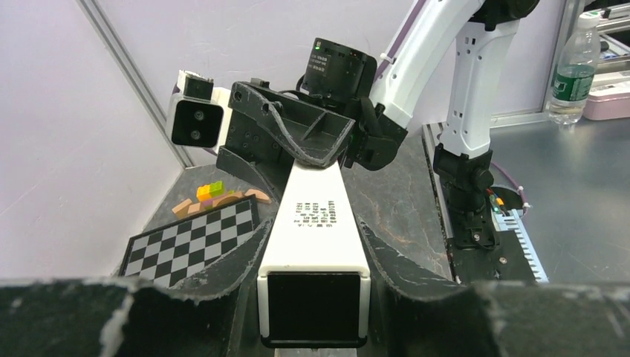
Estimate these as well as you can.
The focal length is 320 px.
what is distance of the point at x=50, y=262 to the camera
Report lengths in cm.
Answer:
61.2cm.
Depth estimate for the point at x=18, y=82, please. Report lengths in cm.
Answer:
59.9cm.
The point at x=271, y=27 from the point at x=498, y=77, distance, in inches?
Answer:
20.0in.
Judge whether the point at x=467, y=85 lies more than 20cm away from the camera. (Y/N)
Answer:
Y.
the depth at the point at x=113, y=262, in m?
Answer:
0.737m.
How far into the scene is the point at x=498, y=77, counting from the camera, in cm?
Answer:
44.4cm.
